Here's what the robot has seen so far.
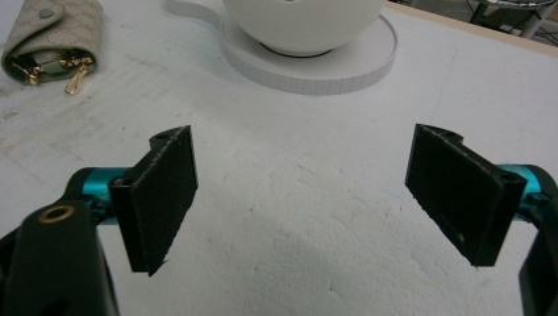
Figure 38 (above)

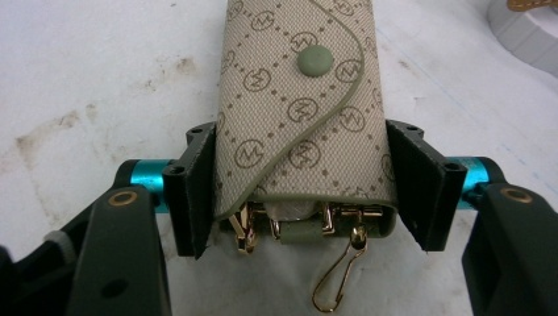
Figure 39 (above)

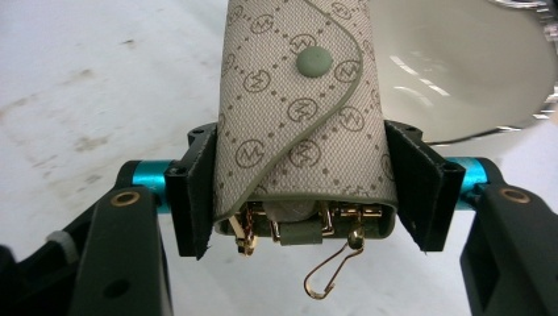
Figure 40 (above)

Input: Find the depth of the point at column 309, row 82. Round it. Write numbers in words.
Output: eight centimetres
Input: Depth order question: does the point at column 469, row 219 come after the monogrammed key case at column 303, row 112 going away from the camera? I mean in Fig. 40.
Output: yes
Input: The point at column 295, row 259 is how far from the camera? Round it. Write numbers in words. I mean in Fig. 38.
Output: fourteen centimetres
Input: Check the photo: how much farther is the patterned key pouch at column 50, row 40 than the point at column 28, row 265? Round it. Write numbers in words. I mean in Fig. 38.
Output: seventeen centimetres
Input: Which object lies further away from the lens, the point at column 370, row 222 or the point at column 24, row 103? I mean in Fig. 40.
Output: the point at column 24, row 103
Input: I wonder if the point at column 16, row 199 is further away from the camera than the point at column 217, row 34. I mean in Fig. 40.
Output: no
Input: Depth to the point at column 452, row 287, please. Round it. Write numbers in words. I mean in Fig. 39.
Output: nine centimetres
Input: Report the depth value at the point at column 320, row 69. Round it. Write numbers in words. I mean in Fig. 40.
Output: eight centimetres
